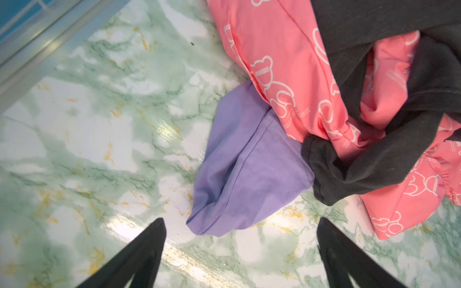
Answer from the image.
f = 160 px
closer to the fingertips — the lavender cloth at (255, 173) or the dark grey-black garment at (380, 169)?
The lavender cloth.
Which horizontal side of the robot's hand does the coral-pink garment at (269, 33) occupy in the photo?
Right.
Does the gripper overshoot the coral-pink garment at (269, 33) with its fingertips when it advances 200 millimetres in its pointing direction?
Yes.
